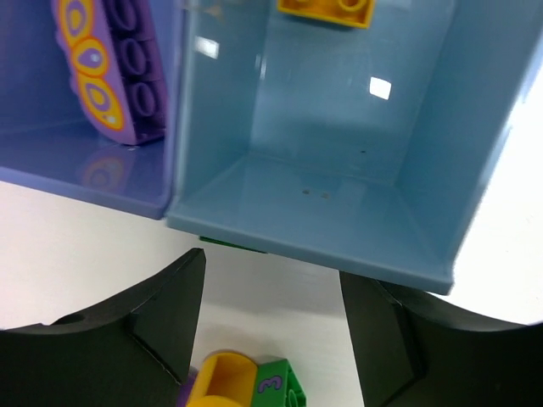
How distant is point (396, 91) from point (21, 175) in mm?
131

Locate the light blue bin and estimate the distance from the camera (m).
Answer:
[339, 127], 0.142 m

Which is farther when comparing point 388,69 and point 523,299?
point 523,299

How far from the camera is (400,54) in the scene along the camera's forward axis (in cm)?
12.9

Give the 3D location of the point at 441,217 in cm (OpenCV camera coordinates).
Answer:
(4.5, 0.3, 9.2)

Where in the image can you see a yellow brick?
[327, 7]

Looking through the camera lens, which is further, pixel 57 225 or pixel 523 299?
pixel 57 225

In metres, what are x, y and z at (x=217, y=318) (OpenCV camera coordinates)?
(-0.034, 0.063, 0.190)

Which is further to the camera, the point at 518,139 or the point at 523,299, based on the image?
the point at 523,299

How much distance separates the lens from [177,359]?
0.105m

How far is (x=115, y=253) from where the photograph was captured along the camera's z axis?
0.186m

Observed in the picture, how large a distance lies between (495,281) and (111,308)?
0.532 ft

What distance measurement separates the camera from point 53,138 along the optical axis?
0.115 m

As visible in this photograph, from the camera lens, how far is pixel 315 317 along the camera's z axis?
17.9 cm

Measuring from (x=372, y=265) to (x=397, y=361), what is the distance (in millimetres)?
24

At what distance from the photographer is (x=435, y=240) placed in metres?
0.092

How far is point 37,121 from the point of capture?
120mm

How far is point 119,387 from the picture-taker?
0.220 feet

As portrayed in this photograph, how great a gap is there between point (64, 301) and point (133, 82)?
0.156 m
